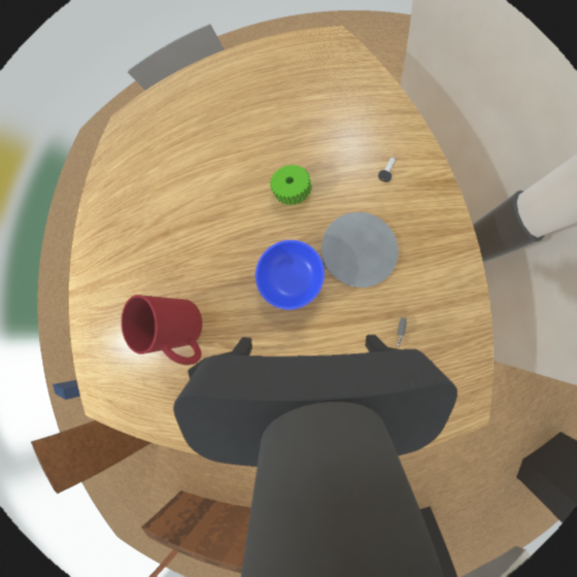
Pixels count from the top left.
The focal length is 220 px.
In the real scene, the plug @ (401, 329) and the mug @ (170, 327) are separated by 0.27 metres, point to point.
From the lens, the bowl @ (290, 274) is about 0.28 metres away.
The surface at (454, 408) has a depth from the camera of 0.22 metres.
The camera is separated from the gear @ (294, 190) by 0.27 metres.
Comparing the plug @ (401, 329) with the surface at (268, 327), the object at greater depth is the surface at (268, 327).
